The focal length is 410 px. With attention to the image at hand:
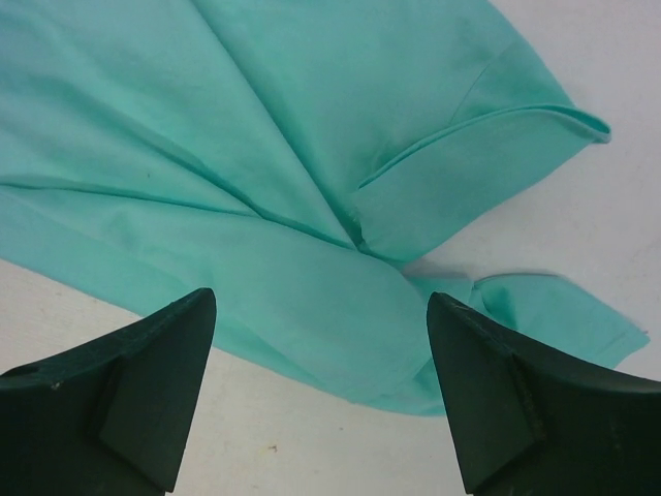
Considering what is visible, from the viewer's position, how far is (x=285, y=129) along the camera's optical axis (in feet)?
0.821

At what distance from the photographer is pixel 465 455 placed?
0.351ft

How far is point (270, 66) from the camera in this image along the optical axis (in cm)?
23.6

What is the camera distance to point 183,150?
25.2cm

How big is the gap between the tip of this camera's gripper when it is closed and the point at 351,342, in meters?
0.128

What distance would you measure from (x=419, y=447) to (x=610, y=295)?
0.198 meters

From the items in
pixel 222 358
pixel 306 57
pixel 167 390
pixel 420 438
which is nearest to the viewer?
pixel 167 390

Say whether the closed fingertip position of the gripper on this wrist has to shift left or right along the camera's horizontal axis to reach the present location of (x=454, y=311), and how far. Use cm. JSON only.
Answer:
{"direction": "right", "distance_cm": 3.9}

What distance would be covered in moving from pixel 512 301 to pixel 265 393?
20.2 centimetres

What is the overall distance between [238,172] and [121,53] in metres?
0.092

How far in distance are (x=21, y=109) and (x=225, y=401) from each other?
0.803 ft

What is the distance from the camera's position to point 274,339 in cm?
27.7

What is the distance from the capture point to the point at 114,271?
280mm

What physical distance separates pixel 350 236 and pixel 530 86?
0.466 feet

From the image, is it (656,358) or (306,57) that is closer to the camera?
(306,57)

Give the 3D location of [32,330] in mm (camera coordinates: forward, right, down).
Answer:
(295, -217, 61)

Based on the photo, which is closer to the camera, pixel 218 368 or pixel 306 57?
pixel 306 57

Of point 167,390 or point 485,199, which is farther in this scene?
point 485,199

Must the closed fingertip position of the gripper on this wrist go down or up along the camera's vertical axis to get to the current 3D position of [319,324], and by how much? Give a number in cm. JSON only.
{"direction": "down", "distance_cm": 3.3}

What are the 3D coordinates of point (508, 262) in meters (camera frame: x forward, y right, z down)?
(0.289, 0.129, 0.012)

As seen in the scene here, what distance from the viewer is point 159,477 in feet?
0.321

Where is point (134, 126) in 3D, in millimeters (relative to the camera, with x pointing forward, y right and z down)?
(245, -118, -73)

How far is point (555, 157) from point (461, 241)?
0.078 m

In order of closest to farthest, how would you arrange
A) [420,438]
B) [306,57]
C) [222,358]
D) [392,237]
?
[306,57] → [392,237] → [222,358] → [420,438]

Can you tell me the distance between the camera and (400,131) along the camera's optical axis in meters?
0.253

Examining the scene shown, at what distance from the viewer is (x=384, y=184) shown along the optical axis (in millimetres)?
243

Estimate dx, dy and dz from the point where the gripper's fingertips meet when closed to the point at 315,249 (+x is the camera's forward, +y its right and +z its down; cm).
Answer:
(11.9, -0.6, -1.7)
